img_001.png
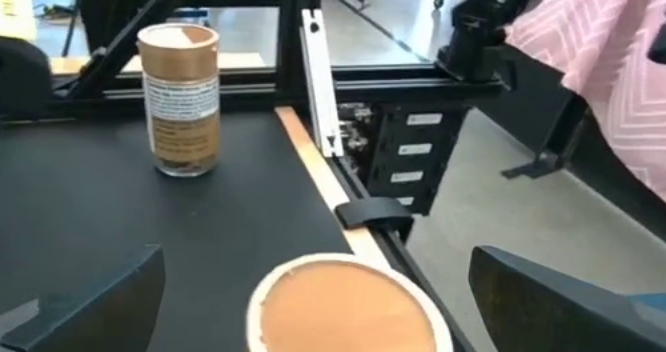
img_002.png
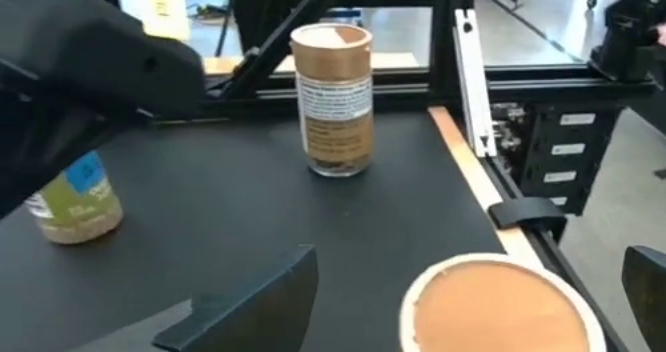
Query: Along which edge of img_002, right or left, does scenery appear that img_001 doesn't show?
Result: Left
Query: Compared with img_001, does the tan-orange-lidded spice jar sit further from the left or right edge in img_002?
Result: Left
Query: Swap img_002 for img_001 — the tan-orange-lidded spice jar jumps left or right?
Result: Left
